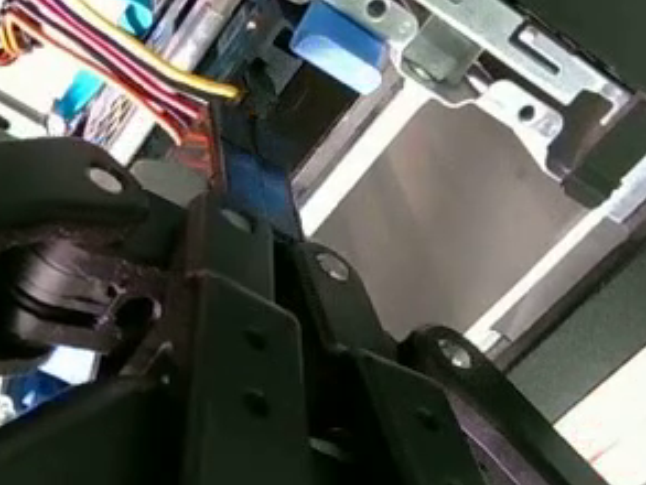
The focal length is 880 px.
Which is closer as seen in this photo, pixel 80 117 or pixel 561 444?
pixel 561 444

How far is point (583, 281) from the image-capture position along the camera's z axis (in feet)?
0.583

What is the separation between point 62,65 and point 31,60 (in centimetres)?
1.1

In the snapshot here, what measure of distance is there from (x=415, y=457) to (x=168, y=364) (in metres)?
0.027

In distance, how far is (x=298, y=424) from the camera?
0.281 ft

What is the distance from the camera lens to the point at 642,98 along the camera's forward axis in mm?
157

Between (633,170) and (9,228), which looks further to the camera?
(633,170)

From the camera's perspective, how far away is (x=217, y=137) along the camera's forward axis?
0.486 feet

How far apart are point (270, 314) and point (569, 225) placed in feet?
0.307

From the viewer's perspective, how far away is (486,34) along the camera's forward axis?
14.9cm

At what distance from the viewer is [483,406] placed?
0.117m

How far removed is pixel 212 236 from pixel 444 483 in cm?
4.4

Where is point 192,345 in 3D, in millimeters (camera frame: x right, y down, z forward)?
(-13, 10, 88)

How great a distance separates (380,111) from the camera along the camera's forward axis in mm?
170

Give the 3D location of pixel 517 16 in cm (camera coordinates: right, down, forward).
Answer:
(3.1, -3.7, 14.8)

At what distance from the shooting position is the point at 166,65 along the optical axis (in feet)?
0.503

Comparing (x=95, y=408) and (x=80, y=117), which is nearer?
(x=95, y=408)

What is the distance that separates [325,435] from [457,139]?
0.588ft

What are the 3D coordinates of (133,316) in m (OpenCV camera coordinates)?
(-0.025, 0.010, 0.112)

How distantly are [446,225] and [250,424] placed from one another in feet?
0.580

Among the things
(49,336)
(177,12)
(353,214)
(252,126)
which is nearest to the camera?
(49,336)

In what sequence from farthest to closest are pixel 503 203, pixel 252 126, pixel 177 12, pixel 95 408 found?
pixel 503 203 > pixel 177 12 > pixel 252 126 > pixel 95 408

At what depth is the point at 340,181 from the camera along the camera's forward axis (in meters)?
0.177
